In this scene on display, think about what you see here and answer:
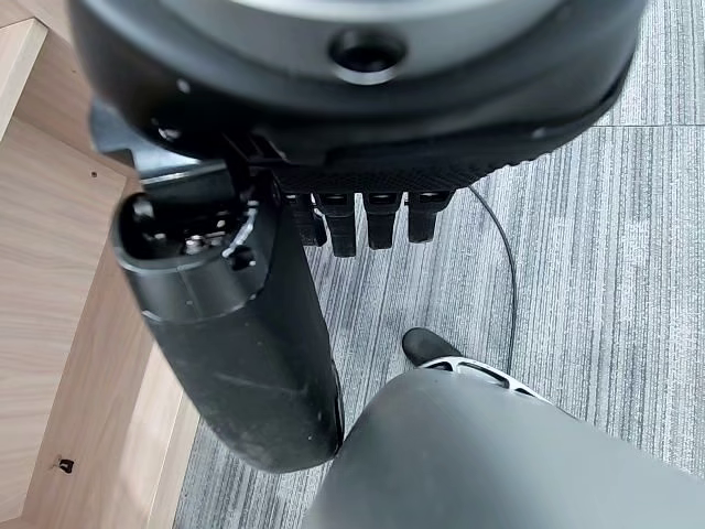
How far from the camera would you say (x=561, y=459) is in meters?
0.068

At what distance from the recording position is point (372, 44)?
42mm

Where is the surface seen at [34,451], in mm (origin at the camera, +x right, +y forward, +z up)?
(-438, 452, -242)

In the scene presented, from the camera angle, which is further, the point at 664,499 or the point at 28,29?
the point at 28,29

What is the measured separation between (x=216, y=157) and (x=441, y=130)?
36 millimetres

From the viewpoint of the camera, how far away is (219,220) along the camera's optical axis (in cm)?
5.9

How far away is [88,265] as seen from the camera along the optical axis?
50.4cm

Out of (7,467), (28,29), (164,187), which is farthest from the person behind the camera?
(7,467)

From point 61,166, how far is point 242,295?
57.6 centimetres

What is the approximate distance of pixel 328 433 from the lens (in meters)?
0.088

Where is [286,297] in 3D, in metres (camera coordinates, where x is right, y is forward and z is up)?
(-0.012, 0.064, -0.004)

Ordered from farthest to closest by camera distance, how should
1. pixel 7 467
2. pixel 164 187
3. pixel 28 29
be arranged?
pixel 7 467, pixel 28 29, pixel 164 187

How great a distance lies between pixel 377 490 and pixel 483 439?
2.5 cm

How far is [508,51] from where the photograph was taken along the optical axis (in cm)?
4.4

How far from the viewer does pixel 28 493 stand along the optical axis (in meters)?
0.444

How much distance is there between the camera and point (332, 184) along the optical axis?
0.220ft

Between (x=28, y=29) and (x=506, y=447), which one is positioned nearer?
(x=506, y=447)

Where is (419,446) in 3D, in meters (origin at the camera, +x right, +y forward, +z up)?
(0.015, 0.075, -0.039)

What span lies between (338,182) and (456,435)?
0.200ft

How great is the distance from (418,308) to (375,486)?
505 mm

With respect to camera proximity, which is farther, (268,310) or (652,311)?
(652,311)

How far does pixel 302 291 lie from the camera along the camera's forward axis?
6.9cm

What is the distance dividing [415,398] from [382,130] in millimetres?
72
